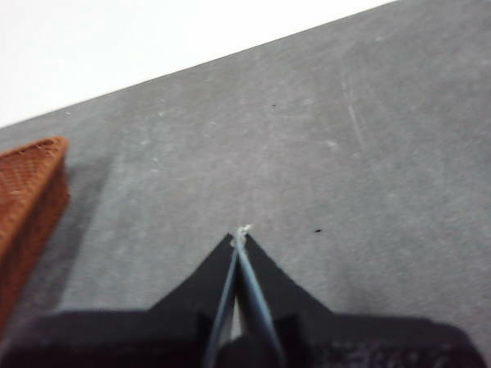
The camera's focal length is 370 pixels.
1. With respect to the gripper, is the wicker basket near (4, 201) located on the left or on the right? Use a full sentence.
The wicker basket near (4, 201) lies to the gripper's left.
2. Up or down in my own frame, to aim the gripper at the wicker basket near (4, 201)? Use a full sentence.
To aim directly at the wicker basket near (4, 201), the end effector must shift, in its own frame, down.
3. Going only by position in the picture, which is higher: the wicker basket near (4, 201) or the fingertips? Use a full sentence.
The wicker basket near (4, 201) is higher in the picture.
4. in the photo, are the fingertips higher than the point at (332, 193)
No.
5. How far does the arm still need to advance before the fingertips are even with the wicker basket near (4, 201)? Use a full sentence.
Moving straight along its axis, the tool tip reaches the level of the wicker basket near (4, 201) after 0.311 metres.
